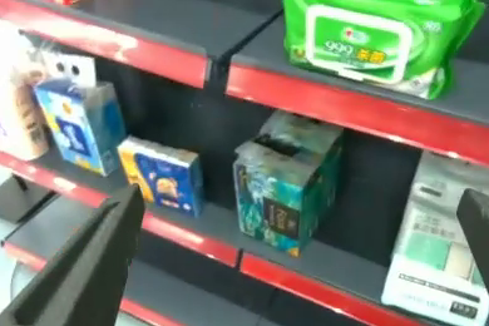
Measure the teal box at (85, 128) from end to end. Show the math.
Actual size ≈ 18.9 cm
Endpoints: (72, 82), (98, 174)
Size in pixels = √((98 − 72)² + (174 − 82)²) = 96 px
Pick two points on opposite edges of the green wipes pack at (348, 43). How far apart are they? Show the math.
Actual size ≈ 19.0 cm
Endpoints: (285, 43), (460, 43)
Size in pixels = 460 − 285 = 175 px
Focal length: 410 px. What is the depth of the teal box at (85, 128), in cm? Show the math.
Distance from the camera = focal length × actual size ÷ size in pixels = 410 × 18.9 ÷ 96 = 80.7 cm
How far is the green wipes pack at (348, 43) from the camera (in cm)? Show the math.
Distance from the camera = focal length × actual size ÷ size in pixels = 410 × 19.0 ÷ 175 = 44.5 cm
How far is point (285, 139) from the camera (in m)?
0.716
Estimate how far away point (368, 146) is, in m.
0.822
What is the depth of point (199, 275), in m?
1.142
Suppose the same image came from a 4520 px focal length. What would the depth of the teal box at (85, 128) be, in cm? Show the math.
Distance from the camera = focal length × actual size ÷ size in pixels = 4520 × 18.9 ÷ 96 = 889.9 cm
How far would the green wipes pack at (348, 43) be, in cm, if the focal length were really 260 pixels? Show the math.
Distance from the camera = focal length × actual size ÷ size in pixels = 260 × 19.0 ÷ 175 = 28.2 cm
